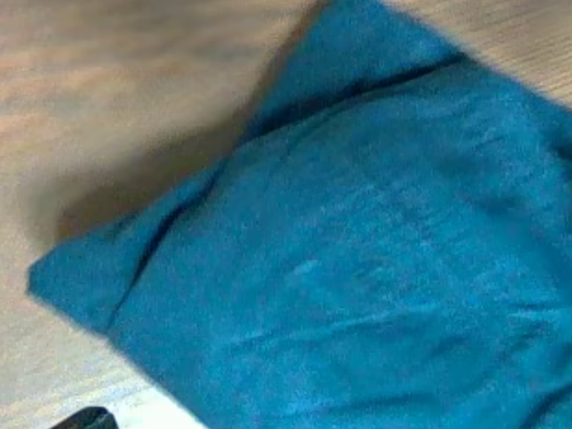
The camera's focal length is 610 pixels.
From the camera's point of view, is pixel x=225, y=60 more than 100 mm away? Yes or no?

Yes.

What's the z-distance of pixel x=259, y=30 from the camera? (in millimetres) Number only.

343

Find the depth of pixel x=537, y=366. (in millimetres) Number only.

340

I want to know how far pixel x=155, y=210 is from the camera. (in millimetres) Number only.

309

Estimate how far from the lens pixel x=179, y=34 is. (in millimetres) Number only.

338

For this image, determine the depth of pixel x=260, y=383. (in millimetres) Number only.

315

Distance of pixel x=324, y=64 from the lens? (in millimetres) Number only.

343

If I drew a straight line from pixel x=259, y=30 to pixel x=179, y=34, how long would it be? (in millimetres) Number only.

43

